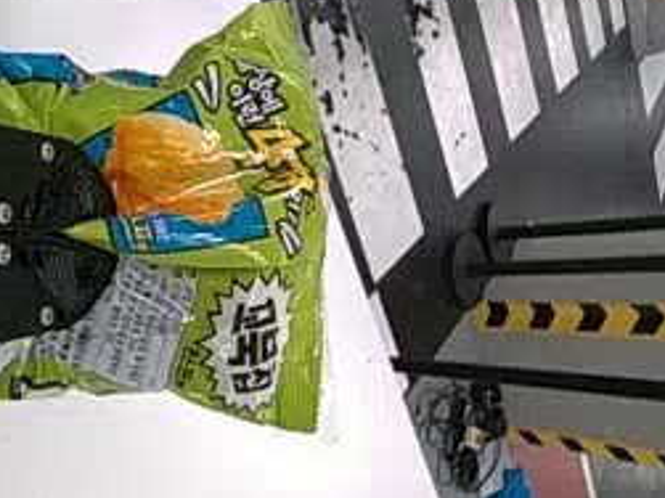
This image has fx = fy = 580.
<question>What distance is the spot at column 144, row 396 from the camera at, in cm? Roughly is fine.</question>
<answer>43 cm</answer>
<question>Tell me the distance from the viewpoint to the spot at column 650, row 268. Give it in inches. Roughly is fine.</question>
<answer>82 in</answer>
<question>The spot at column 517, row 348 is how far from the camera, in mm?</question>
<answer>2559 mm</answer>
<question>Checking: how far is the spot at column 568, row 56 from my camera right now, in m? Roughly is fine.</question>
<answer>3.97 m</answer>
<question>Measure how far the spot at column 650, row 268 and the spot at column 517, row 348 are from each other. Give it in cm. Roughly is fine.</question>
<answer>68 cm</answer>
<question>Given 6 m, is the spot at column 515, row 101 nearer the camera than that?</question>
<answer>yes</answer>
